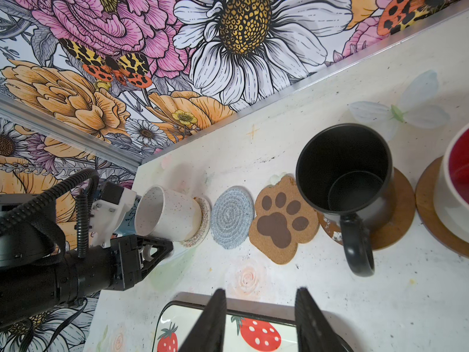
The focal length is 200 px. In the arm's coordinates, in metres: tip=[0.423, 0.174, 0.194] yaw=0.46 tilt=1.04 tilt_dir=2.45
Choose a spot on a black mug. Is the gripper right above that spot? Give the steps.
Black mug: at (346, 170)
Where the gripper would land: (347, 290)
Offset right in the picture ≈ 0.029 m
Offset up in the picture ≈ 0.127 m
Picture right, in the arm's axes = (cos(yaw), sin(yaw)) = (cos(0.46), sin(0.46)) = (0.896, 0.444)
Picture up, in the arm's axes = (-sin(yaw), cos(yaw)) = (-0.444, 0.896)
Move = offset right × picture right + offset up × picture up = 0.029 × (0.896, 0.444) + 0.127 × (-0.444, 0.896) = (-0.030, 0.127) m
Target = tip + move = (0.423, 0.174) + (-0.030, 0.127) = (0.393, 0.301) m
Distance to move = √((-0.030)² + 0.127²) = 0.130 m
Lined up (within 0.02 m)? 0.130 ≥ 0.02, so no
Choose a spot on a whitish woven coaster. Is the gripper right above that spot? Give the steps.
Whitish woven coaster: at (204, 223)
Where the gripper would land: (347, 290)
Offset right in the picture ≈ -0.255 m
Offset up in the picture ≈ 0.113 m
Picture right, in the arm's axes = (cos(yaw), sin(yaw)) = (cos(0.46), sin(0.46)) = (0.896, 0.444)
Picture up, in the arm's axes = (-sin(yaw), cos(yaw)) = (-0.444, 0.896)
Move = offset right × picture right + offset up × picture up = -0.255 × (0.896, 0.444) + 0.113 × (-0.444, 0.896) = (-0.279, -0.012) m
Target = tip + move = (0.423, 0.174) + (-0.279, -0.012) = (0.144, 0.162) m
Distance to move = √((-0.279)² + (-0.012)²) = 0.279 m
Lined up (within 0.02 m)? 0.279 ≥ 0.02, so no
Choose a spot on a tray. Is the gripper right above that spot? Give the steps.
Tray: at (166, 311)
Where the gripper would land: (347, 290)
Offset right in the picture ≈ -0.324 m
Offset up in the picture ≈ -0.034 m
Picture right, in the arm's axes = (cos(yaw), sin(yaw)) = (cos(0.46), sin(0.46)) = (0.896, 0.444)
Picture up, in the arm's axes = (-sin(yaw), cos(yaw)) = (-0.444, 0.896)
Move = offset right × picture right + offset up × picture up = -0.324 × (0.896, 0.444) + (-0.034) × (-0.444, 0.896) = (-0.275, -0.174) m
Target = tip + move = (0.423, 0.174) + (-0.275, -0.174) = (0.148, 0.000) m
Distance to move = √((-0.275)² + (-0.174)²) = 0.325 m
Lined up (within 0.02 m)? 0.325 ≥ 0.02, so no
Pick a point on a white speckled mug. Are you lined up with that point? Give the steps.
White speckled mug: at (169, 213)
Where the gripper would land: (347, 290)
Offset right in the picture ≈ -0.252 m
Offset up in the picture ≈ 0.113 m
Picture right, in the arm's axes = (cos(yaw), sin(yaw)) = (cos(0.46), sin(0.46)) = (0.896, 0.444)
Picture up, in the arm's axes = (-sin(yaw), cos(yaw)) = (-0.444, 0.896)
Move = offset right × picture right + offset up × picture up = -0.252 × (0.896, 0.444) + 0.113 × (-0.444, 0.896) = (-0.276, -0.011) m
Target = tip + move = (0.423, 0.174) + (-0.276, -0.011) = (0.147, 0.163) m
Distance to move = √((-0.276)² + (-0.011)²) = 0.276 m
Lined up (within 0.02 m)? 0.276 ≥ 0.02, so no
